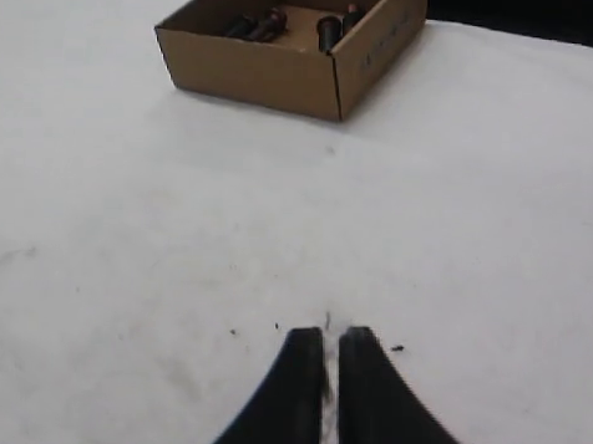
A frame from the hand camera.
**how far apart the box at (254, 70) and the point at (54, 373)
Measure in mm. Leave out the unit.**
223

**Judge whether the box at (254, 70) lies more than 820 mm away from the camera.**
No

**Check whether the distance from the camera to the point at (234, 433) exceeds 40 mm.**
Yes

**Give an estimate of the distance between the point at (67, 134) and the point at (380, 45). Measure in mm. Leave out the unit.**
225

